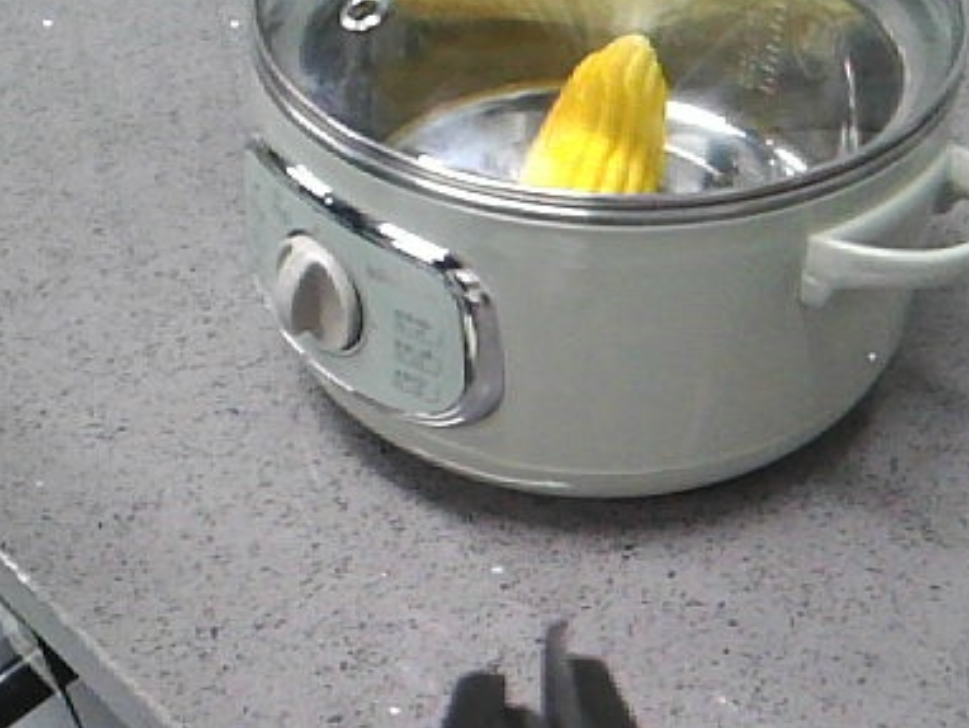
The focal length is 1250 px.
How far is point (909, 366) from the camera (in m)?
0.499
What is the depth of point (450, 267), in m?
0.356
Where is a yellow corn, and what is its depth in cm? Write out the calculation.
Location: (602, 140)
Endpoints: (551, 110), (663, 114)
Size in the image = sqrt((663 - 551)^2 + (114 - 110)^2) = 112 px
True size: about 4.2 cm
Distance from the camera = focal length * true size / size in the image = 1250 * 4.2 / 112 = 46.9 cm
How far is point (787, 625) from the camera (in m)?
0.409
